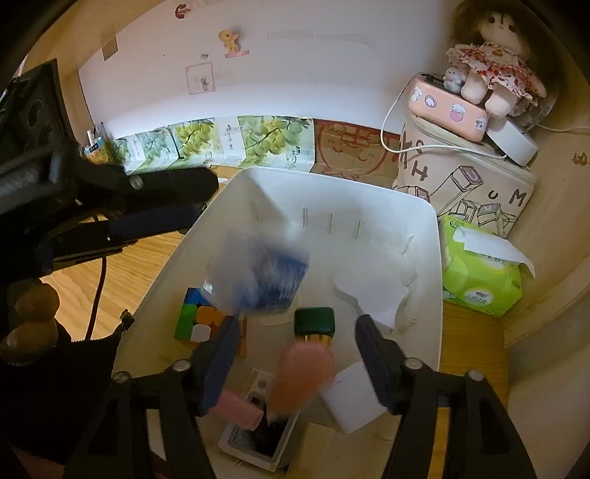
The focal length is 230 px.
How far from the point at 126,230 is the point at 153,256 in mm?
230

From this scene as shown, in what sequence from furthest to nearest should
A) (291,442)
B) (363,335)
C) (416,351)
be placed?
(416,351)
(291,442)
(363,335)

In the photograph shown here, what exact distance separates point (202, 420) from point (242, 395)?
6.1 centimetres

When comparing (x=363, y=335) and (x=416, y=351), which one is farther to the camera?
(x=416, y=351)

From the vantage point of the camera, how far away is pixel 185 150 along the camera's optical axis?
470mm

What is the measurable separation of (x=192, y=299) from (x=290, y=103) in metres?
0.347

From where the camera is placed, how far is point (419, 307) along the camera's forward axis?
0.193m

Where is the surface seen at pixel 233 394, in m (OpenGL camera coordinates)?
(-0.052, -0.108, -0.154)

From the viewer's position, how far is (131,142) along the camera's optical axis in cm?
47.8

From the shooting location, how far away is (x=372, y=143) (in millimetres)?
346

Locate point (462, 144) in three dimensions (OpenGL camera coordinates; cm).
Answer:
(17.4, 12.4, -17.2)

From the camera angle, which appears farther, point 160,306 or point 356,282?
point 356,282

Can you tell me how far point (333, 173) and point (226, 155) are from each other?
0.812 ft

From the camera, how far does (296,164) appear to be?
16.41 inches

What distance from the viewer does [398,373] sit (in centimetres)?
6.9

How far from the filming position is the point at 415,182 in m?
0.242

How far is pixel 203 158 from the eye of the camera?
1.542ft
